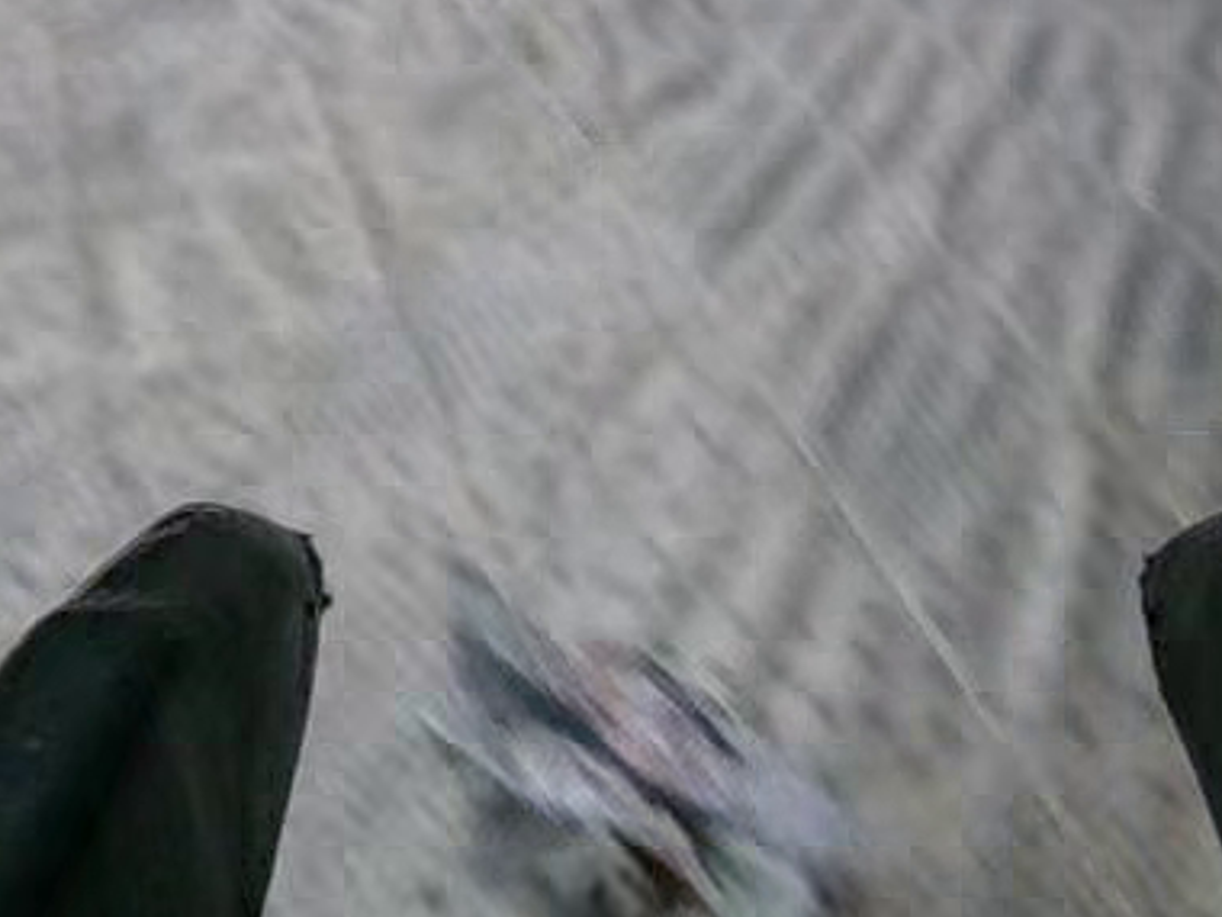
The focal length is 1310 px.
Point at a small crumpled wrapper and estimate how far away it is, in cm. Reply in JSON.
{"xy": [638, 796], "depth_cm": 27.2}
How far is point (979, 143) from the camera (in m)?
0.54
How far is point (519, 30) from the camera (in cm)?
58.5
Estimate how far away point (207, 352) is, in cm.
40.7
